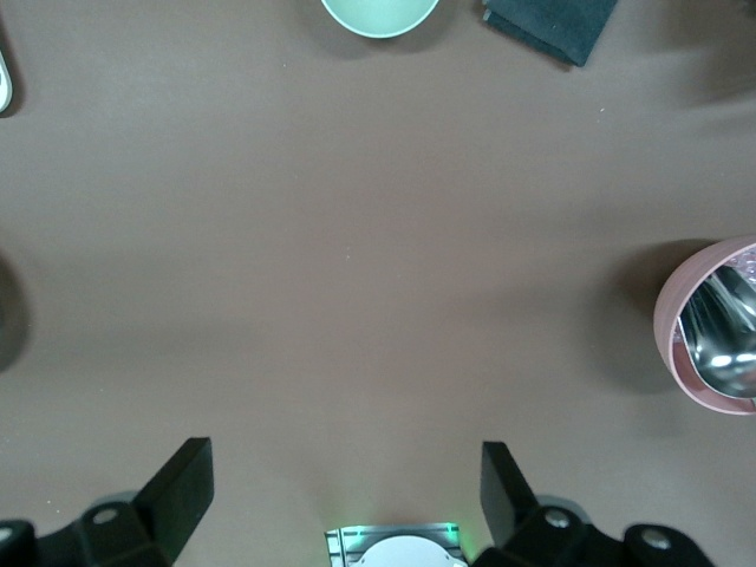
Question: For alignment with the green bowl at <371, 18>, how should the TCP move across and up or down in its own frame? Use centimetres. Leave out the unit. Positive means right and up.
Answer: (0.5, 28.3)

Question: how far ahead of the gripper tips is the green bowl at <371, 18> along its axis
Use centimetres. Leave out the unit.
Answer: 30.8

